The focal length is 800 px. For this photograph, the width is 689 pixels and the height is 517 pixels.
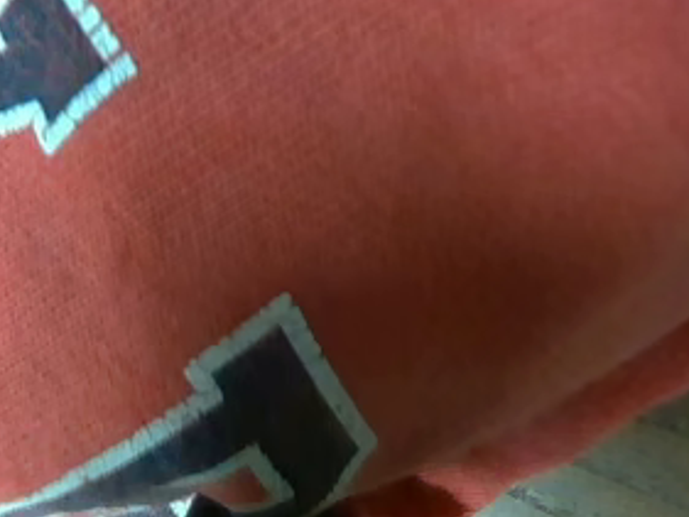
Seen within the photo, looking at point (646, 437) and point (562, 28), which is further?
point (646, 437)

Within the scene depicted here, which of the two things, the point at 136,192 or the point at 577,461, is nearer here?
the point at 136,192

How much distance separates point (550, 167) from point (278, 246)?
0.027 m

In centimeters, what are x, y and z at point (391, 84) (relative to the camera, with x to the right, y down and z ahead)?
(0.4, -1.6, 7.5)

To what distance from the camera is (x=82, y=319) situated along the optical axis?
7.9 centimetres

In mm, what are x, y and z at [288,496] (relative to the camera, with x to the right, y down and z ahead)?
(-6, 24, 81)

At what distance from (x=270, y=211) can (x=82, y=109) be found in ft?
0.072

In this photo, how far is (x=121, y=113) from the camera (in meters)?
0.077

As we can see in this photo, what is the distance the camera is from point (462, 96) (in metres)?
0.076

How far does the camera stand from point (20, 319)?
0.081 metres

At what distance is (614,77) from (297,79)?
0.095 feet

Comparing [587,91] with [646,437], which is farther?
[646,437]

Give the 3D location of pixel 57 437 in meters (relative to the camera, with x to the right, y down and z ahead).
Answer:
(-0.031, 0.019, 0.082)

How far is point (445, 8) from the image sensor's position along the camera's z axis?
0.243ft

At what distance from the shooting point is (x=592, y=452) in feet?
0.361

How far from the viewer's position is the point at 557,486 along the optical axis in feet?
0.370

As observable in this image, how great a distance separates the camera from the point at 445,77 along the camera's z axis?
0.247ft

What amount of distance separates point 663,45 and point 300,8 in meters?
0.033

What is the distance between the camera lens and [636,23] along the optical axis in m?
0.074

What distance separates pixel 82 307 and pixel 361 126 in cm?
3.4
